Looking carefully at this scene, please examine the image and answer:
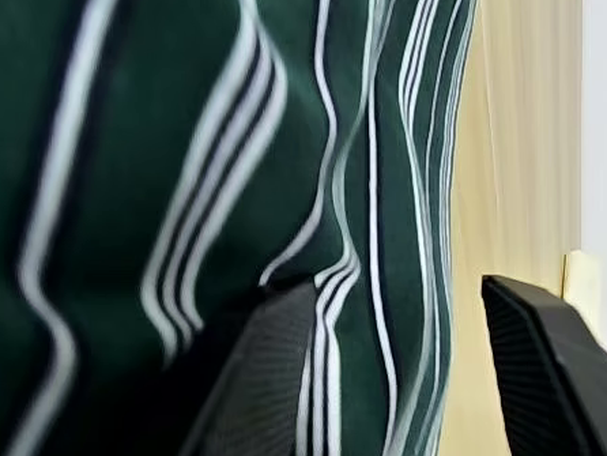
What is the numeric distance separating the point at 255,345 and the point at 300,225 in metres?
0.035

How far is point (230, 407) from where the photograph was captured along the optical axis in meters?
0.063

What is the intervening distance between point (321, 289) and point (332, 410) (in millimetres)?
31

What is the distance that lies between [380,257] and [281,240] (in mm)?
45

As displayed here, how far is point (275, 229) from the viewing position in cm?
9.1

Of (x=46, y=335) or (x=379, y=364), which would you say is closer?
(x=46, y=335)

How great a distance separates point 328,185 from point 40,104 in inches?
2.33

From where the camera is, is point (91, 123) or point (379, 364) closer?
point (91, 123)

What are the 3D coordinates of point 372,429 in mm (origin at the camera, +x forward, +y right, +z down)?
(114, 20, 58)

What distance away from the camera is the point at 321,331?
103 mm

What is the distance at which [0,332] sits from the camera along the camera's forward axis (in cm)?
6.8

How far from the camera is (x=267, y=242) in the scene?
0.091 metres

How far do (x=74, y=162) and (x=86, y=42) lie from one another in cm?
1.8

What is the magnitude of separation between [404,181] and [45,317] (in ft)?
0.349

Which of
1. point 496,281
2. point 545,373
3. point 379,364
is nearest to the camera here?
point 545,373

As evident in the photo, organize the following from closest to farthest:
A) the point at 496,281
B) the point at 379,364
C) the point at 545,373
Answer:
the point at 545,373 → the point at 496,281 → the point at 379,364

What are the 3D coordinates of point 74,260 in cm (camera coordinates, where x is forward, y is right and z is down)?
(7.4, -3.7, 0.6)

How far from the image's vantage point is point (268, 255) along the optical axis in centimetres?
9.2

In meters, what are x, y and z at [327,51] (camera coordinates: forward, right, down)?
(0.104, 0.006, -0.043)

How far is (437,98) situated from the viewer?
163 millimetres

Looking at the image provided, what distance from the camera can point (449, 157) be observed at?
0.547ft

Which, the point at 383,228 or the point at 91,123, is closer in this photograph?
the point at 91,123

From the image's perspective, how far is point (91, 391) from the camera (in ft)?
0.245
